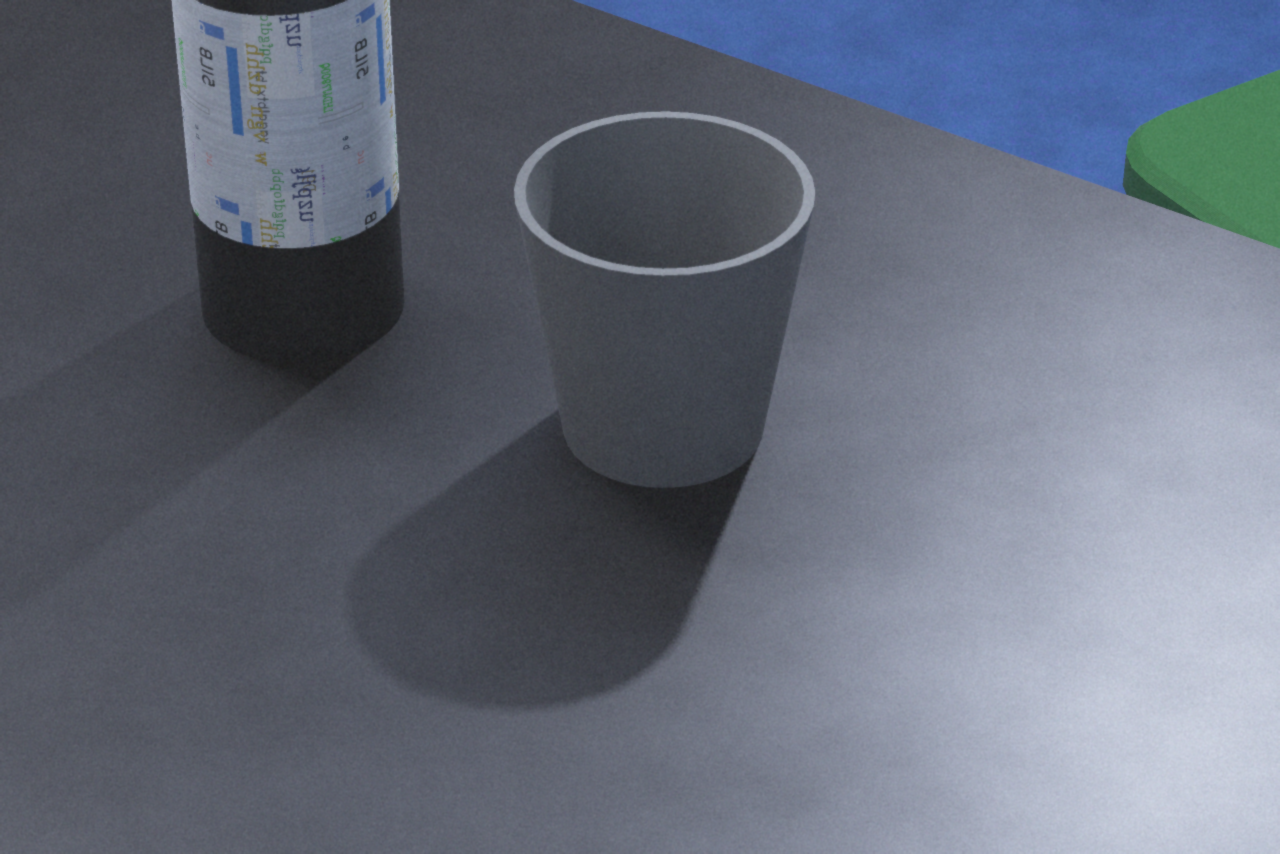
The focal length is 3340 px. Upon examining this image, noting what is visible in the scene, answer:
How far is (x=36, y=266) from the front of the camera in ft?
3.308

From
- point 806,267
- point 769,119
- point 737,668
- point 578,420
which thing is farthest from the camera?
point 769,119

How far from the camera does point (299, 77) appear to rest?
0.912 meters

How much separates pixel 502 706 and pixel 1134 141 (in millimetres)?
813

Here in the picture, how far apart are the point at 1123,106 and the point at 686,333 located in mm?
1659

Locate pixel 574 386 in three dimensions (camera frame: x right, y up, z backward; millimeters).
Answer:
(-18, 11, -909)

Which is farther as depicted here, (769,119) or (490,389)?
(769,119)

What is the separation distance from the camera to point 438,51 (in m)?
1.110

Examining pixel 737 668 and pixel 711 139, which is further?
pixel 711 139

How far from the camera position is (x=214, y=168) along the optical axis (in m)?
0.937

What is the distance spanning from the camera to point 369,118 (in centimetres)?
93.4

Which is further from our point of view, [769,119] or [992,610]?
[769,119]

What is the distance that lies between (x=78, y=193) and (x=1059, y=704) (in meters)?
0.369

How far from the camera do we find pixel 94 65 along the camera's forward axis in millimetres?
1103

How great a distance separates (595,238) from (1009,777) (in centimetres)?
20.5

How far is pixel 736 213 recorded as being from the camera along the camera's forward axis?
93.3 cm

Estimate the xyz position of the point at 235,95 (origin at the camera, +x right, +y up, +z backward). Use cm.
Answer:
(-11.1, 9.1, -91.7)

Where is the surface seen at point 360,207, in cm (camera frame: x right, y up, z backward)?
(-7.9, 6.2, -94.6)

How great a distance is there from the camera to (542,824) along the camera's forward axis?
0.815 meters

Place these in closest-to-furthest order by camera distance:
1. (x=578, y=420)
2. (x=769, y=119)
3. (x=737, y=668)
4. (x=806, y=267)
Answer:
1. (x=737, y=668)
2. (x=578, y=420)
3. (x=806, y=267)
4. (x=769, y=119)

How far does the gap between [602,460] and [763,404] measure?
47 millimetres

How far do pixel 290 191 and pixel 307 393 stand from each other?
0.061m

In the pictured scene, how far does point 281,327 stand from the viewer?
96.1cm
